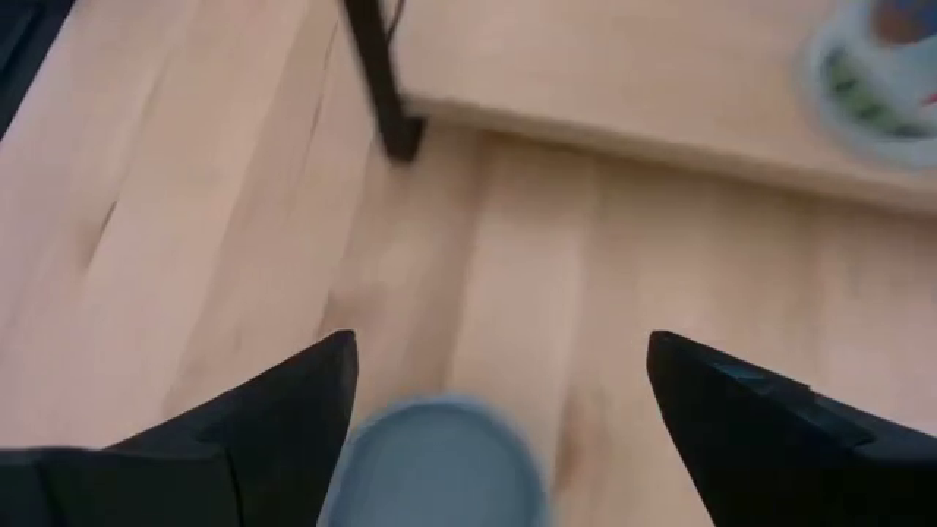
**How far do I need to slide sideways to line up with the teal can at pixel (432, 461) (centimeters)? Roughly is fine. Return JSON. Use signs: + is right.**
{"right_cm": -2}

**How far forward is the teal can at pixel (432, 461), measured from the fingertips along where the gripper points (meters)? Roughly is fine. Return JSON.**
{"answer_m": 0.01}

